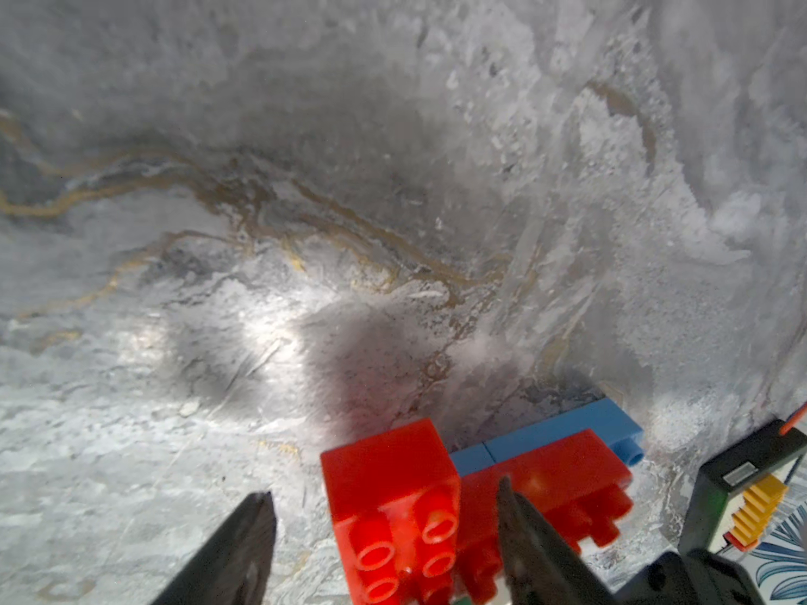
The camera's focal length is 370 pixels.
<question>Report the horizontal and vertical correction that brings the gripper in line with the red brick at (392, 509).</question>
<answer>right 0.1 centimeters and up 0.2 centimeters</answer>
<question>Robot, is the blue brick at (579, 420) under 20 centimeters from your finger tips?</question>
<answer>yes</answer>
